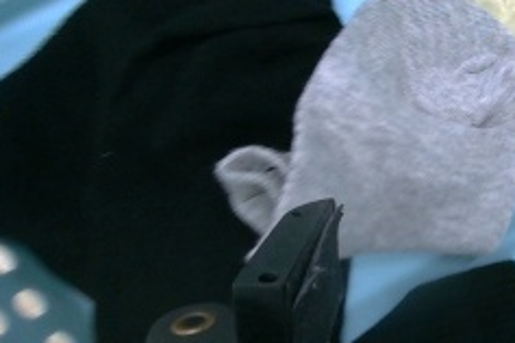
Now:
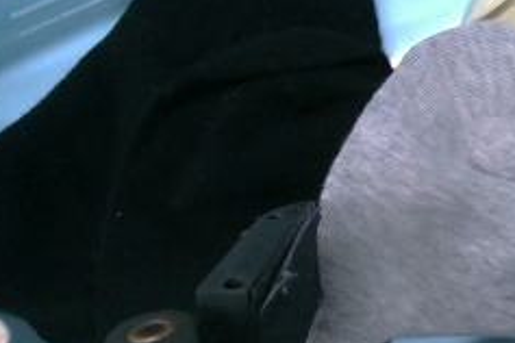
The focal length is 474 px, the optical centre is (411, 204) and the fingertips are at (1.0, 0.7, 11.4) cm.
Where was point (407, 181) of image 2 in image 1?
[364, 116]
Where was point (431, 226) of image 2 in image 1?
[384, 156]
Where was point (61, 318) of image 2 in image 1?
[59, 244]
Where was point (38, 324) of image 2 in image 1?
[39, 250]
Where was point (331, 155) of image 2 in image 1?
[293, 96]
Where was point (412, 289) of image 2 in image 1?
[369, 209]
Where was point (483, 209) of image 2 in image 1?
[428, 142]
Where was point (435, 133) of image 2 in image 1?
[385, 78]
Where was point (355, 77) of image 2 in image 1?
[309, 32]
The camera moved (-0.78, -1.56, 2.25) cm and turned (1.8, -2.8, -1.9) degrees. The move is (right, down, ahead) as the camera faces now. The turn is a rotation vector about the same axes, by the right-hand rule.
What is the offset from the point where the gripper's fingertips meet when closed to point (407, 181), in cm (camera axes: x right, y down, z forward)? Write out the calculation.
Match in image 1: (364, 116)
Lens distortion: small
Without the rotation = (364, 116) rotated by (-1.8, 2.8, 1.9) degrees = (390, 130)
Shift in y = 130 - 181 = -51 px
Pixels from centre = 130 - 204 = -74 px
Depth = (focal length * move down - pixels from centre * move ahead) / shift = (474 * (-1.56) - (-74) * 2.25) / (-51) = (-739.44 - (-166.5)) / (-51) = -572.94 / (-51) = 11.2 cm
Right of the camera = (x - centre x) * depth / focal length = (407 - 411) * 11.2 / 474 = -0.1 cm
Down from the camera = (y - centre y) * depth / focal length = (181 - 204) * 11.2 / 474 = -0.5 cm
From the fingertips = (right, down, depth) - fingertips = (-0.1, -0.5, 11.2) - (1.0, 0.7, 11.4) = (-1.1, -1.2, -0.2) cm
Would the fingertips close on that exact spot? maybe
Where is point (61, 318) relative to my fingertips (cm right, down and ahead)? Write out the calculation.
Match in image 1: (59, 244)
Lens distortion: small
Without the rotation = (59, 244) rotated by (-1.8, 2.8, 1.9) degrees = (92, 246)
Shift in y = 246 - 318 = -72 px
Pixels from centre = 246 - 204 = 42 px
Depth = (focal length * move down - pixels from centre * move ahead) / shift = (474 * (-1.56) - 42 * 2.25) / (-72) = (-739.44 - 94.5) / (-72) = -833.94 / (-72) = 11.6 cm
Right of the camera = (x - centre x) * depth / focal length = (61 - 411) * 11.6 / 474 = -8.6 cm
Down from the camera = (y - centre y) * depth / focal length = (318 - 204) * 11.6 / 474 = 2.8 cm
From the fingertips = (right, down, depth) - fingertips = (-8.6, 2.8, 11.6) - (1.0, 0.7, 11.4) = (-9.6, 2.1, 0.2) cm
Would the fingertips close on that exact spot? no
